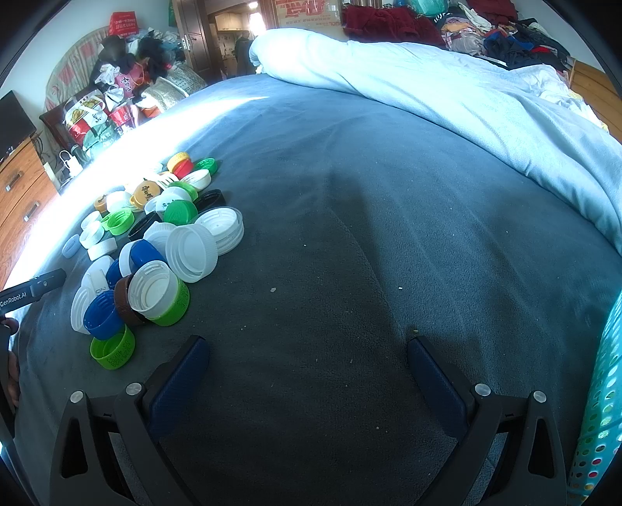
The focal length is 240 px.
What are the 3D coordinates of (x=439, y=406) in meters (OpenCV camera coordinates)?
(0.047, 0.049, 0.065)

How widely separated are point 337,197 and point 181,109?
656mm

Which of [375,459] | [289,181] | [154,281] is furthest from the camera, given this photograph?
[289,181]

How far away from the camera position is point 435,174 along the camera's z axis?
183 mm

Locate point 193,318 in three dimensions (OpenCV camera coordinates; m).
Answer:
(-0.057, 0.025, 0.110)

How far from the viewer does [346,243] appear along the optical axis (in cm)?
13.4

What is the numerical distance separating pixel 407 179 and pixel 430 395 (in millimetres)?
165

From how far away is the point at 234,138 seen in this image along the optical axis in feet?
0.887

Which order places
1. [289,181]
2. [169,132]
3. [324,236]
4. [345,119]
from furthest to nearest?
1. [169,132]
2. [345,119]
3. [289,181]
4. [324,236]

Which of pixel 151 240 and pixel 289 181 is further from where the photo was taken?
pixel 289 181

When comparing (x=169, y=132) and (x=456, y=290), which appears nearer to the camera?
(x=456, y=290)

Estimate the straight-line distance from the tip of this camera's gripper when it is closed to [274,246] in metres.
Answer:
0.054

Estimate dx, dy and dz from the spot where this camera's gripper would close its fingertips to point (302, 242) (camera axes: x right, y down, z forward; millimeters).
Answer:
(-3, -52, 7)

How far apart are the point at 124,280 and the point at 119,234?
11.1cm

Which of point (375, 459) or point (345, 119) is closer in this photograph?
point (375, 459)

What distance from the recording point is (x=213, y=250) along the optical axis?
120mm

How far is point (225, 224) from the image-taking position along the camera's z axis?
0.132 meters

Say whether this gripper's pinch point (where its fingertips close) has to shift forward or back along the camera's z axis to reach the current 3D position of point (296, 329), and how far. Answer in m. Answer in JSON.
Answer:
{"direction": "back", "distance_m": 0.026}

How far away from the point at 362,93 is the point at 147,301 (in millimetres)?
482

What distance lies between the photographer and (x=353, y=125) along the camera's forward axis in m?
0.263

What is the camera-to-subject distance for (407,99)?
301 millimetres

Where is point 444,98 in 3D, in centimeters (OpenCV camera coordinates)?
(22.1, -27.1, 26.0)

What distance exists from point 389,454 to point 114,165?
0.540 meters

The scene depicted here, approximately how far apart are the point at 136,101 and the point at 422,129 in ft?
5.176

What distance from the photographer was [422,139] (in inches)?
9.19

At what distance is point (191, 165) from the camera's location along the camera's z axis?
21.6 centimetres

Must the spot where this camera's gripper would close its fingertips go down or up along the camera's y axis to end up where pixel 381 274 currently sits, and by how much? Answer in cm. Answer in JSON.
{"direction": "up", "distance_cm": 3.4}
